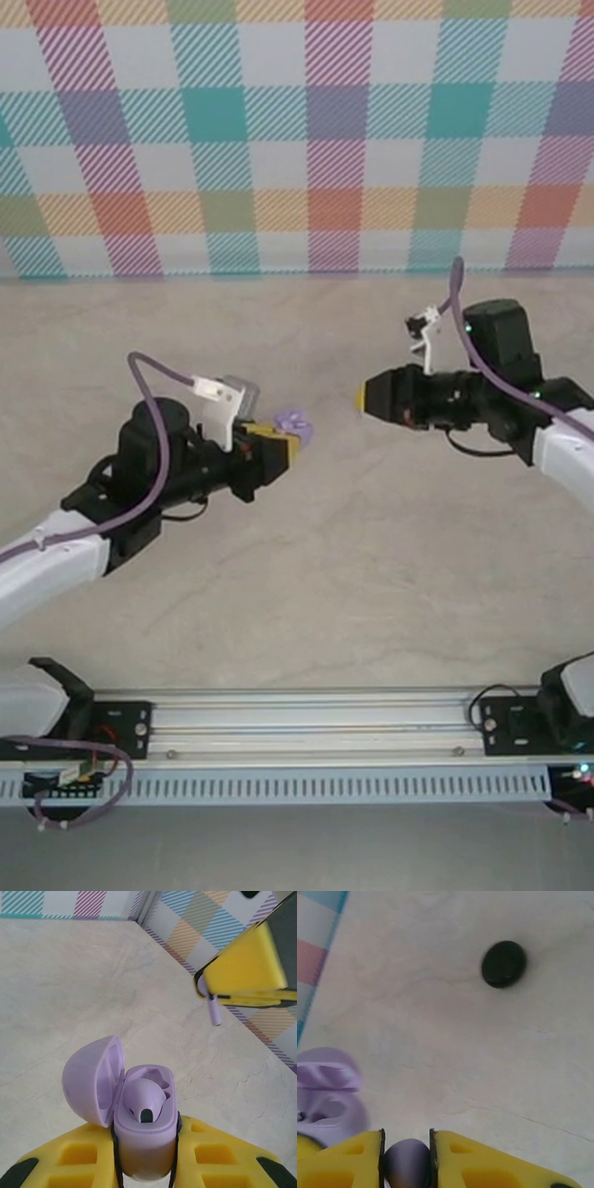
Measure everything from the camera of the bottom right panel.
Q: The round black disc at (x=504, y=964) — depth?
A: 332 mm
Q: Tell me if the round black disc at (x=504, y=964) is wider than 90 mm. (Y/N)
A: N
